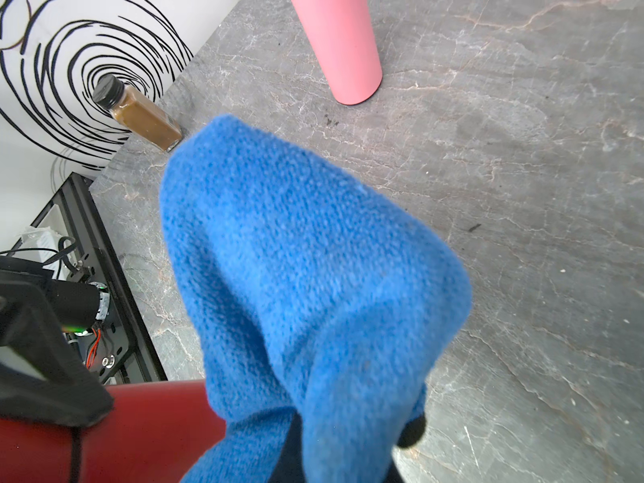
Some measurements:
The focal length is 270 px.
**Question:** By what amount is the spot at pixel (627, 27) deeper than the spot at pixel (61, 428) in inches? Round it.
**Answer:** 5 inches

**Question:** From where the camera sits, does the spot at pixel (477, 172) lie nearer than the spot at pixel (166, 429)?
**Answer:** no

**Question:** What's the z-distance of the spot at pixel (469, 132) from the camera in inches? Round it.
**Answer:** 10 inches

**Question:** depth of the spot at pixel (609, 20)
(in inches) Round it.
**Answer:** 9 inches

